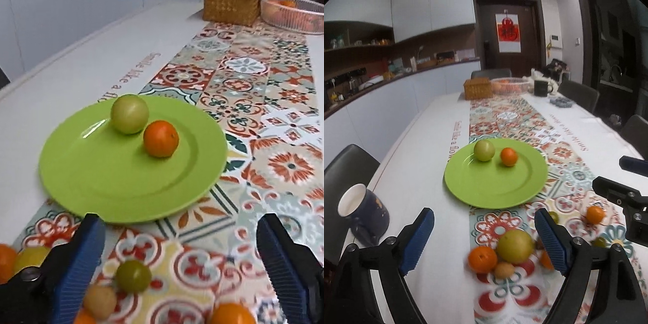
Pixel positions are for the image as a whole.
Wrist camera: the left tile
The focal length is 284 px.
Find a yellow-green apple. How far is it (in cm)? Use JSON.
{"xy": [130, 114], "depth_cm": 34.1}
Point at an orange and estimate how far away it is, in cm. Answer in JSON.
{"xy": [161, 138], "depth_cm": 31.5}
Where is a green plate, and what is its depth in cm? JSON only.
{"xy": [103, 188], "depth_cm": 29.4}
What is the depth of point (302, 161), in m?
0.34
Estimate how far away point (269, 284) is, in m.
0.21
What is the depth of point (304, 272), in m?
0.08
